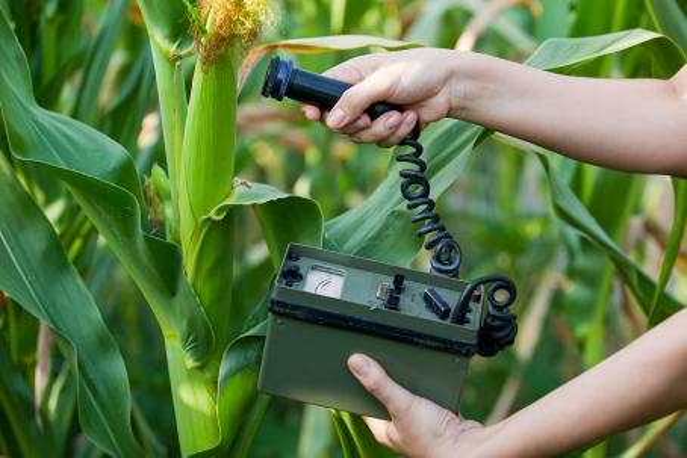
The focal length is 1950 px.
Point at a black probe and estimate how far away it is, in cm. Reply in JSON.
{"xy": [416, 198], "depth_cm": 159.4}
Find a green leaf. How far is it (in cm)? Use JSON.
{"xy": [456, 145], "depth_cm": 175.3}
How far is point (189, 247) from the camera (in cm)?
160.6
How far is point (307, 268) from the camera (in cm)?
149.7
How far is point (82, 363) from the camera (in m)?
1.692
